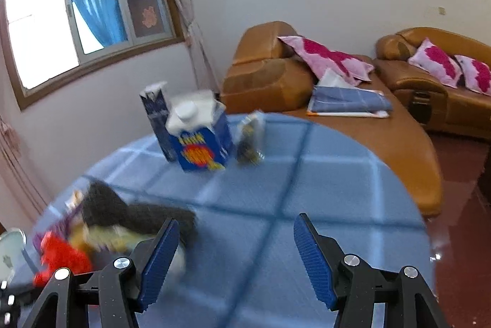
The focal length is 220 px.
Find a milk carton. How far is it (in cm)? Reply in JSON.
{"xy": [200, 136], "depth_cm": 30.9}
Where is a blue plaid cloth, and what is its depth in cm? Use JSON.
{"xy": [326, 99], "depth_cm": 95.0}
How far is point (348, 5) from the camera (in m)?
1.612
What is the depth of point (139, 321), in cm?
14.9
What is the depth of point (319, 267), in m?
0.075
